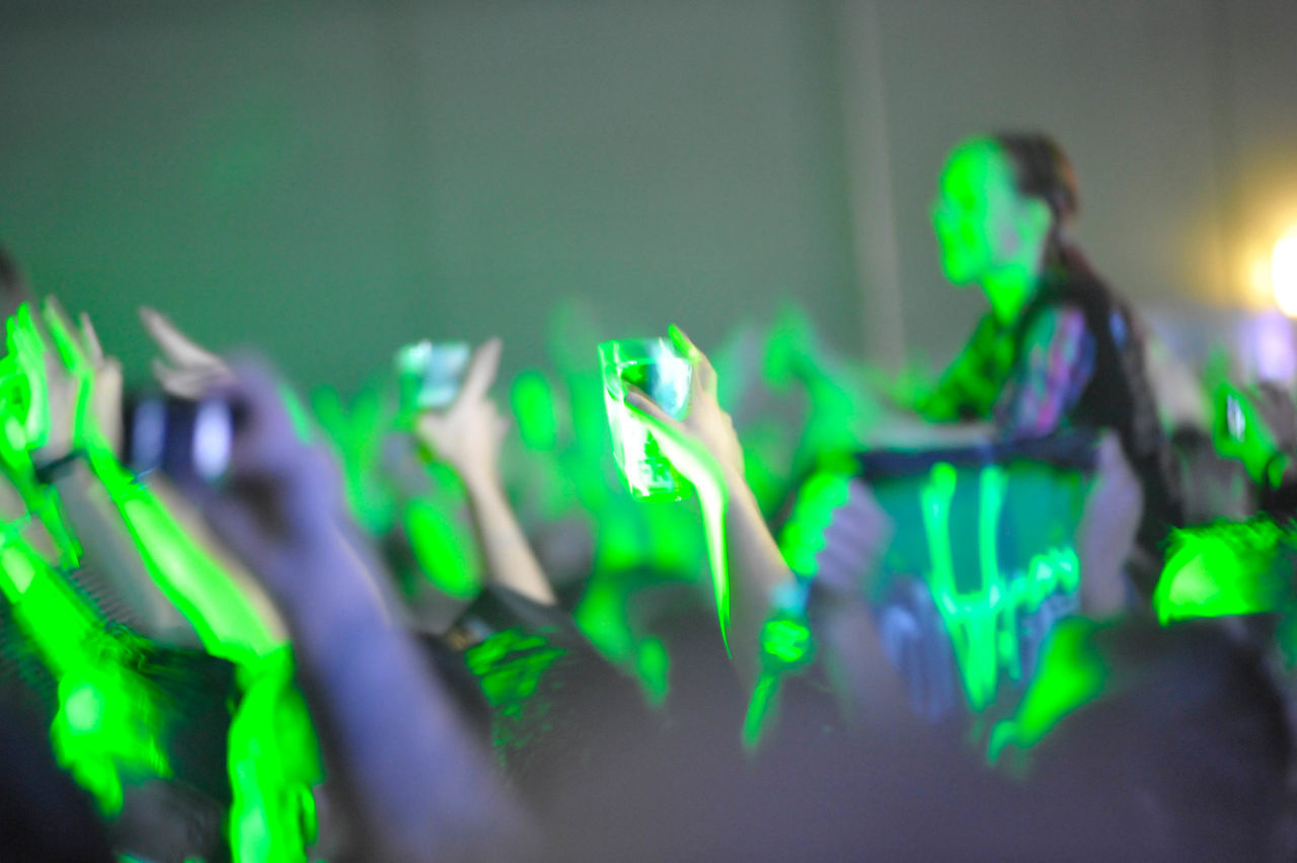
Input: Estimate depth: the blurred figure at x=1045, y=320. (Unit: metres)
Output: 1.81
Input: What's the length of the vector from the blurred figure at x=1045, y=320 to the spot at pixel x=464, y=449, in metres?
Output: 0.93
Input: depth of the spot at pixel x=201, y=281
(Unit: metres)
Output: 1.73
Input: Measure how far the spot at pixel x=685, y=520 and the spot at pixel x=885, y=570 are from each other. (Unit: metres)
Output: 0.31
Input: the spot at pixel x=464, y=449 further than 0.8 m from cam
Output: yes
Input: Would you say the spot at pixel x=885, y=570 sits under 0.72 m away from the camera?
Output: no
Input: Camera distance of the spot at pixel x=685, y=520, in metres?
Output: 1.78
